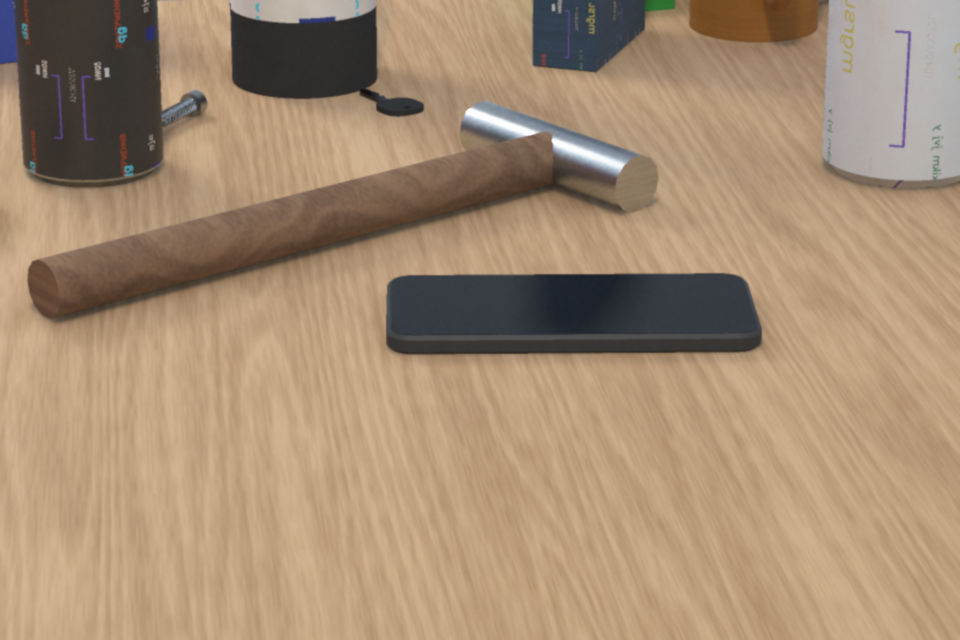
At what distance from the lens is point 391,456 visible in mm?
1049

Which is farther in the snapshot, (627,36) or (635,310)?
(627,36)

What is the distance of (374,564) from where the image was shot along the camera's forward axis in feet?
3.17

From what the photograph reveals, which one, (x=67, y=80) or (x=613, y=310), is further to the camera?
(x=67, y=80)

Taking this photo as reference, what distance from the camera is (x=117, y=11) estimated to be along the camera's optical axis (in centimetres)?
130.8

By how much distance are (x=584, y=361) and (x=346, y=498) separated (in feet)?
0.52

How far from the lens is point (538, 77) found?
1508mm

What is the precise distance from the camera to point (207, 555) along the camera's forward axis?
97.2 cm

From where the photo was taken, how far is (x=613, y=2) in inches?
60.19

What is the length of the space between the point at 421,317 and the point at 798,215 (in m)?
0.23

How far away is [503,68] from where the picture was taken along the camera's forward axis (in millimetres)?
1524

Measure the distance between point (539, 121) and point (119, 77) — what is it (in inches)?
7.71

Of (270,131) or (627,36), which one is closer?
(270,131)

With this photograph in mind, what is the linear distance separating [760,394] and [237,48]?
1.556ft

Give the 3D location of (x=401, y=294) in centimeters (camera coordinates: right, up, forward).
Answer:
(-3.2, 1.0, 118.2)

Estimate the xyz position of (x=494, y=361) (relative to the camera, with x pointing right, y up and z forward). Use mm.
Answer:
(6, -16, 1136)

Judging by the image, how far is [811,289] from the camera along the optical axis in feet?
3.98
